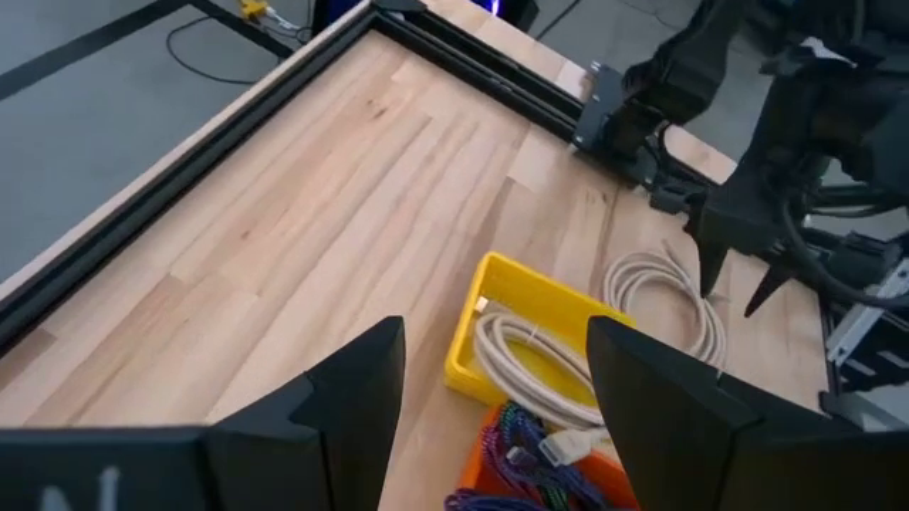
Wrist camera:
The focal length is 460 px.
Would the orange basket at (604, 473) be right of centre in a horizontally flipped copy of this image?
no
If a printed copy of the photo were rotated by 180 degrees twice, where would the orange basket at (604, 473) be, right or left?
right
